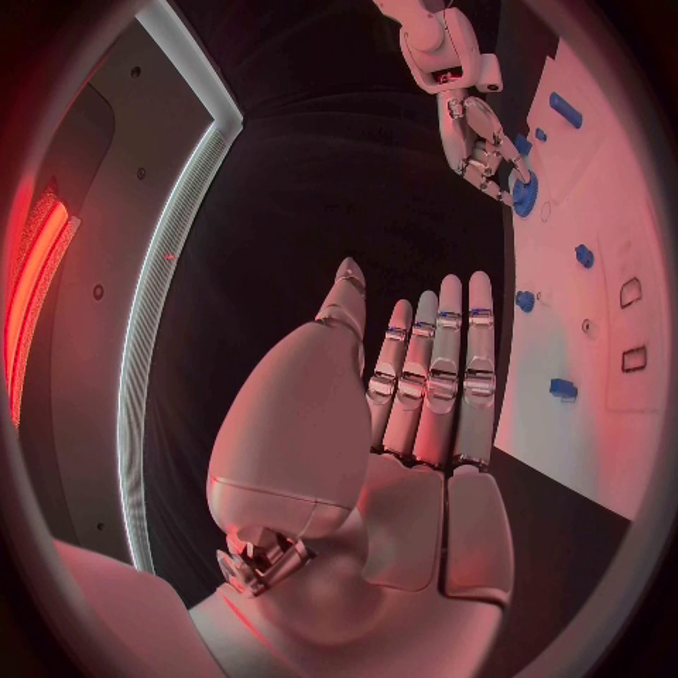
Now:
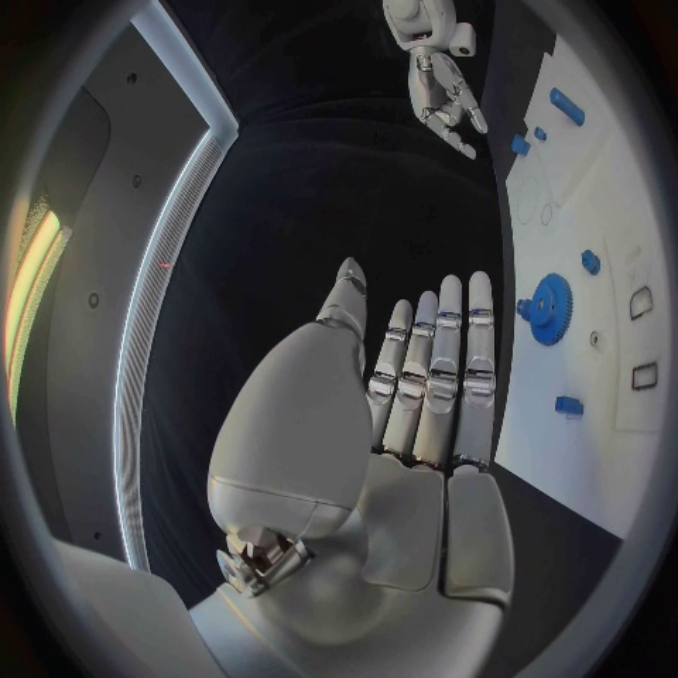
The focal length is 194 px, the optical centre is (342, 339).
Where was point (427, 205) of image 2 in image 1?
[429, 200]
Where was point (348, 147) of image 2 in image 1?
[351, 142]
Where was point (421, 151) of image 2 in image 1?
[424, 147]
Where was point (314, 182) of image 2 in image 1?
[318, 176]
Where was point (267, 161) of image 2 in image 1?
[271, 154]
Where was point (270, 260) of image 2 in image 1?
[274, 252]
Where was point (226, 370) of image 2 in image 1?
[230, 359]
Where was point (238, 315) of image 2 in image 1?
[242, 305]
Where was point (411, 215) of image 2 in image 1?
[414, 210]
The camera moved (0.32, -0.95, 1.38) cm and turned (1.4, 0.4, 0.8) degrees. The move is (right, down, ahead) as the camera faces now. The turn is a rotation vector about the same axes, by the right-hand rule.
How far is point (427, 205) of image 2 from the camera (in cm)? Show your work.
Same point in image 1: (429, 200)
Lens distortion: too large to triangulate
Depth by eye ≈ 58.7 cm
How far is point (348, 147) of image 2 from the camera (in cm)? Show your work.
Same point in image 1: (351, 142)
Lens distortion: small
Without the rotation = (351, 142) rotated by (-1.4, -0.4, -0.8) degrees = (347, 151)
Disparity in y = 151 − 147 = 4 px, too small to triangulate
Depth by eye ≈ 73.4 cm
